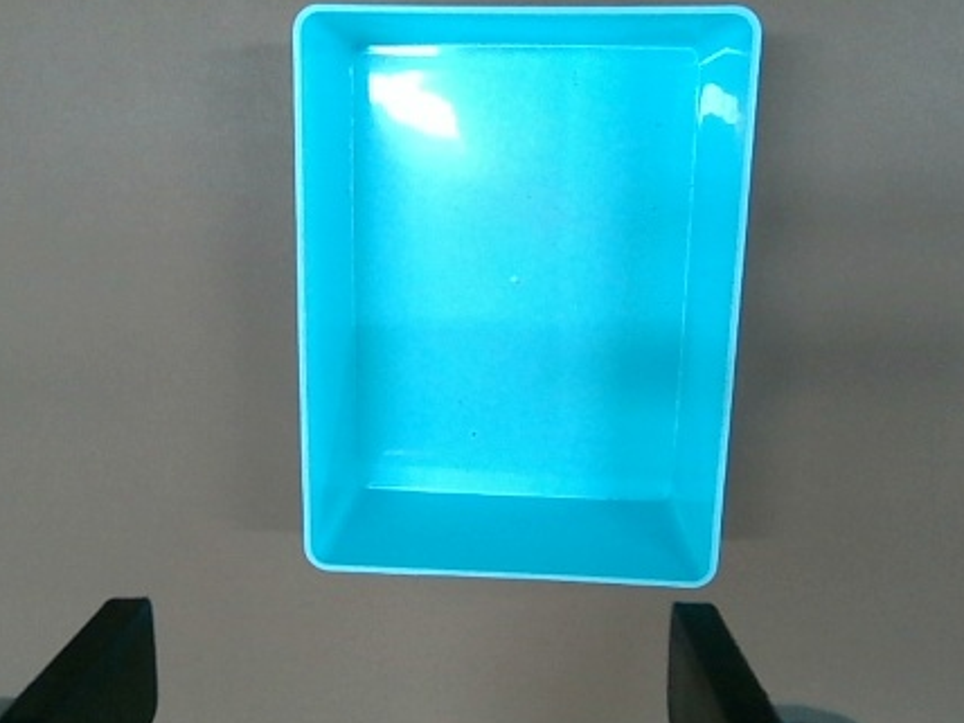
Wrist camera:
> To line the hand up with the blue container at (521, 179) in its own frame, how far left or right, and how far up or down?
45 mm to the right, 119 mm up
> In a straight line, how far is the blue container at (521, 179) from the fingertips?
About 429 mm
